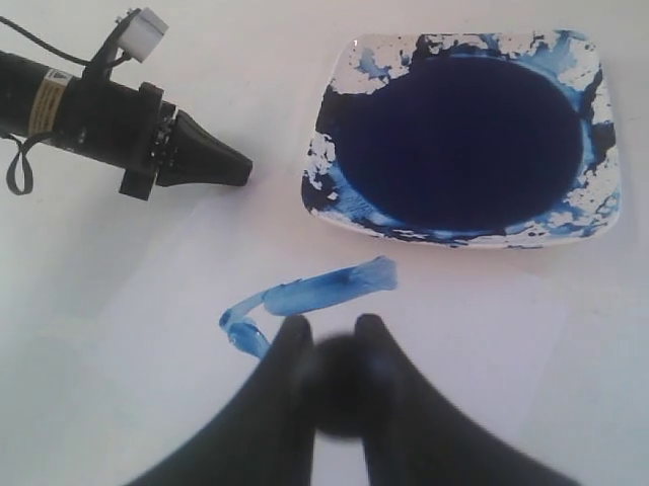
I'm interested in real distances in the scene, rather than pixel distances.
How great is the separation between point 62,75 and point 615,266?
414mm

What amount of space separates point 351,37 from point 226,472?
53.4cm

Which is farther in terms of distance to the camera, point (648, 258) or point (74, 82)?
point (74, 82)

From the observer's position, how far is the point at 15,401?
36.0cm

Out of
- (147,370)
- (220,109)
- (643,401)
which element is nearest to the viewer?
(643,401)

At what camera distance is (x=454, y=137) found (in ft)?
1.407

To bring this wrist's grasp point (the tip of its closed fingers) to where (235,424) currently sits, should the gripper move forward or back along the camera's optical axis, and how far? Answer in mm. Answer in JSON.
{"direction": "back", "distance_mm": 45}

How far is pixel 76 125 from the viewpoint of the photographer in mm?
365

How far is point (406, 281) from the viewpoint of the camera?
363mm

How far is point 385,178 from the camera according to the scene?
16.40 inches

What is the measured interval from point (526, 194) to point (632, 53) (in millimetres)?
198

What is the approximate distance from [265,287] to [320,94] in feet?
0.712

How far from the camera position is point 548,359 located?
31.5 cm

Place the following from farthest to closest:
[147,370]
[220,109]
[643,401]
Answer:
1. [220,109]
2. [147,370]
3. [643,401]

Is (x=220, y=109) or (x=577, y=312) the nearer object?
(x=577, y=312)

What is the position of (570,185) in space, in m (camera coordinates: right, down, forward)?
(0.188, -0.027, 0.383)

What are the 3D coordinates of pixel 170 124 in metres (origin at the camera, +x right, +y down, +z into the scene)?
(-0.121, -0.077, 0.396)

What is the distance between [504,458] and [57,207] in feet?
1.601

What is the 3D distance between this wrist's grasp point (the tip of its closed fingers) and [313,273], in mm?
259

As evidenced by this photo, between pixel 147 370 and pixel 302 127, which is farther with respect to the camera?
pixel 302 127

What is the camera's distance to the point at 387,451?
6.7cm

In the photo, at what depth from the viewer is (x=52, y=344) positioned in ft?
1.254

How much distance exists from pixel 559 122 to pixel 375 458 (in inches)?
15.70

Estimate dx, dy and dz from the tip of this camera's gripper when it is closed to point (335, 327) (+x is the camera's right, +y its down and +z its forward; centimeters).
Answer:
(0.7, 4.1, 23.1)

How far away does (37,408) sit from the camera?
0.354 meters

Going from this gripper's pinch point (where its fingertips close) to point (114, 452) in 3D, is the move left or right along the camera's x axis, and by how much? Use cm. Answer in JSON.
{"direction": "left", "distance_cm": 13.7}

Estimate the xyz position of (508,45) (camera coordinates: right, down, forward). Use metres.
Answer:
(0.173, -0.165, 0.472)
